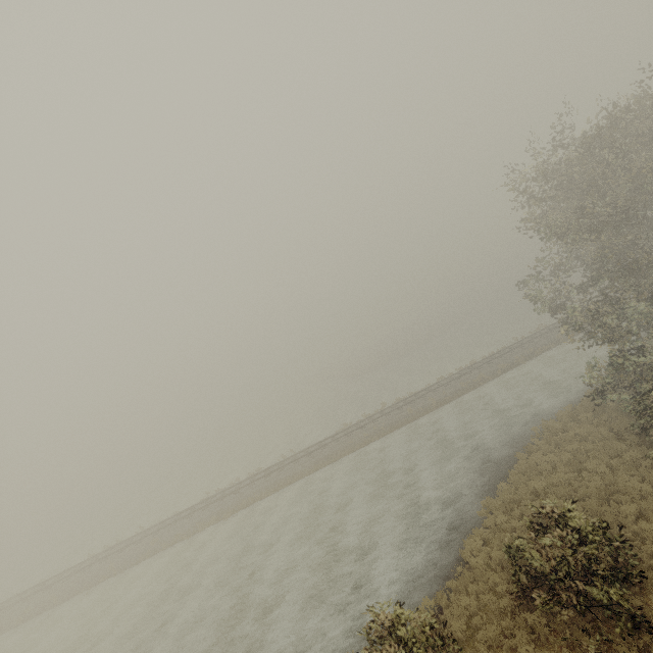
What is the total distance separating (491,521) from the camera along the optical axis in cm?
1373

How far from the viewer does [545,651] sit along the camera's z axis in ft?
28.7

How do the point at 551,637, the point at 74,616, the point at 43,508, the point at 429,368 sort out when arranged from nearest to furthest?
1. the point at 551,637
2. the point at 74,616
3. the point at 429,368
4. the point at 43,508

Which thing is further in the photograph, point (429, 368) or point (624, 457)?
point (429, 368)

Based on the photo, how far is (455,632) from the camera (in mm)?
10359

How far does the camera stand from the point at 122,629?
738 inches

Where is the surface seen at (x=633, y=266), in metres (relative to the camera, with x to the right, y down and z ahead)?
(14.02, -2.73, 14.93)

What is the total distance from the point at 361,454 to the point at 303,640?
1570 centimetres

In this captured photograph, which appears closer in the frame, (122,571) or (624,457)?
(624,457)

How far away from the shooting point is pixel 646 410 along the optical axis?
46.6 ft

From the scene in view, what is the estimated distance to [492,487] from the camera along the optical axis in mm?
16672

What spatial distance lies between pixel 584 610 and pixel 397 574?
6783 mm

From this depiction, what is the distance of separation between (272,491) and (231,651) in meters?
13.7

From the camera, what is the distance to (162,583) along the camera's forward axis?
21.7 m

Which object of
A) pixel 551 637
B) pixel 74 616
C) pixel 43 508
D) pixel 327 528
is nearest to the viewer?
pixel 551 637

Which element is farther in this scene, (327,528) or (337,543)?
(327,528)

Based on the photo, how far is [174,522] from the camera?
2802 cm
